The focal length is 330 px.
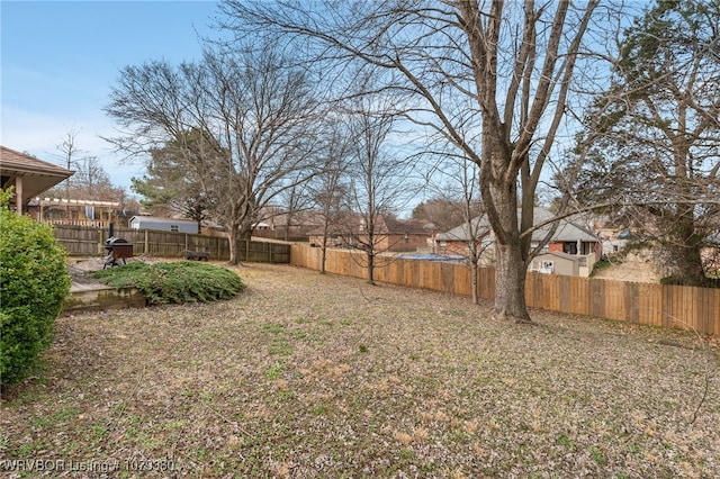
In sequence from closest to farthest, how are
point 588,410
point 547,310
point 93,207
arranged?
point 588,410 → point 547,310 → point 93,207

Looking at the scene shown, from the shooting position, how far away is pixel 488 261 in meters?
13.6

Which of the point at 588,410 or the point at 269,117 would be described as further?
the point at 269,117

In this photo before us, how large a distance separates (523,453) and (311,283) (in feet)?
31.0

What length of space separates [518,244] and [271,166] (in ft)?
36.4

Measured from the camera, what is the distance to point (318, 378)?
11.2 feet

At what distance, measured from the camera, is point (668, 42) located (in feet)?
18.6

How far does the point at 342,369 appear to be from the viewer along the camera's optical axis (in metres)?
3.67

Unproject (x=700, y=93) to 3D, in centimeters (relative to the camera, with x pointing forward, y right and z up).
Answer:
(548, 559, 239)

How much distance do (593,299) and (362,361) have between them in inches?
376

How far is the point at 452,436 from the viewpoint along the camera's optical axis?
2588 millimetres

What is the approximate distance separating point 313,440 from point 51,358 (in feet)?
9.91

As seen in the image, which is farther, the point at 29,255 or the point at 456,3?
the point at 456,3

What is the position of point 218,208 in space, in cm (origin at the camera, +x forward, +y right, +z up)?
(1558, -660, 145)

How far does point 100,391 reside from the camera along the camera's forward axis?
2.89m

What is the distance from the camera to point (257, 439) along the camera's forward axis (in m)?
2.38

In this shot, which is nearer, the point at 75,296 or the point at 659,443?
the point at 659,443

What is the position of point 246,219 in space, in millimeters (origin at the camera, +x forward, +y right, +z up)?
(16047, -5441, 947)

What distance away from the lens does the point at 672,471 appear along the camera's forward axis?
2402 mm

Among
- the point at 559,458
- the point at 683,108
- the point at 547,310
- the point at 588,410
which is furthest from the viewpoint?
the point at 547,310

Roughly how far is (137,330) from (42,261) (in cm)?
200

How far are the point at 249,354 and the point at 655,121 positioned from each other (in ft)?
26.3

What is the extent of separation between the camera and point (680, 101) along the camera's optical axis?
5.61 meters
